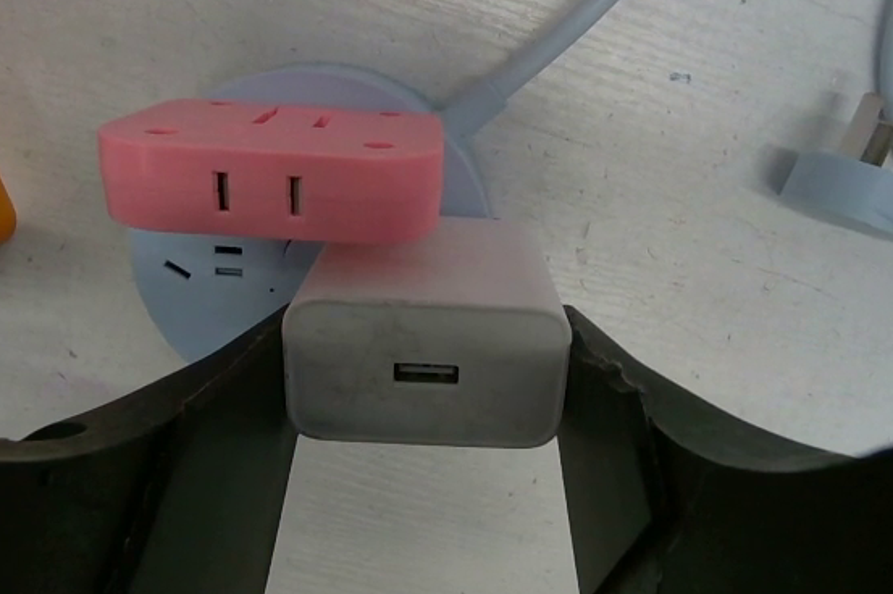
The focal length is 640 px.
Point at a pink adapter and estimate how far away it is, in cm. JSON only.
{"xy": [189, 167], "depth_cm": 10.8}
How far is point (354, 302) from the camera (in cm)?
11.3
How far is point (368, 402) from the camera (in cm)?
11.7
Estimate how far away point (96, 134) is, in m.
0.191
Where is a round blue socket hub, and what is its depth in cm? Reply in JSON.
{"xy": [201, 305], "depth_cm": 17.7}
